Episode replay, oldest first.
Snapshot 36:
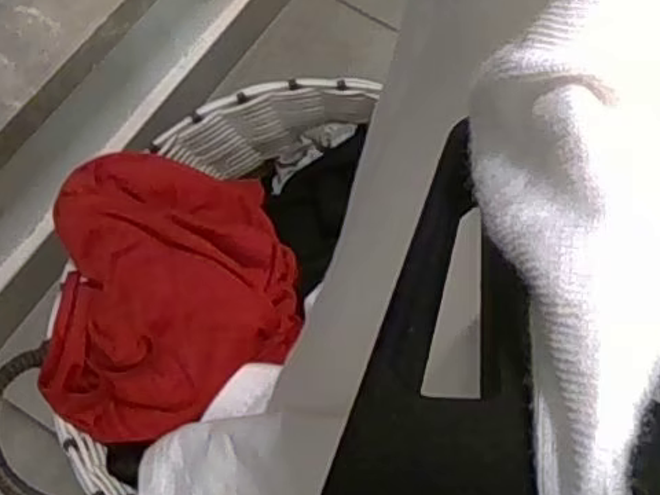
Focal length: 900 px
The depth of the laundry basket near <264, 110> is 730 millimetres.
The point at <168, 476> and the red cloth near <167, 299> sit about 114 millimetres from each other.
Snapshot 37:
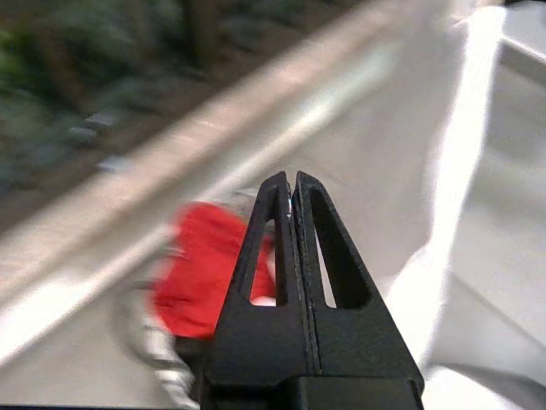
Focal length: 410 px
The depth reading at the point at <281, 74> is 916 millimetres.
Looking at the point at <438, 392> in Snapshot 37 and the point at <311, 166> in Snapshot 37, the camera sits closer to the point at <438, 392> in Snapshot 37.
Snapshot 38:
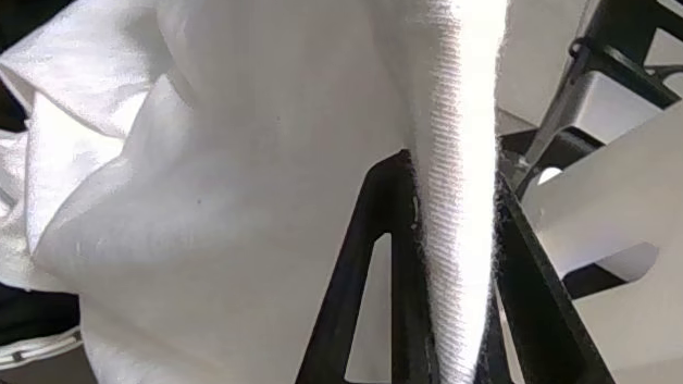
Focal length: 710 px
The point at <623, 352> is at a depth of 259 millimetres.
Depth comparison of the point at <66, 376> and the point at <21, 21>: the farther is the point at <66, 376>.
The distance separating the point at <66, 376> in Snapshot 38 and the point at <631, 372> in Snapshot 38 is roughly 714 millimetres.
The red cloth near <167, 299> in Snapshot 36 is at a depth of 625 millimetres.
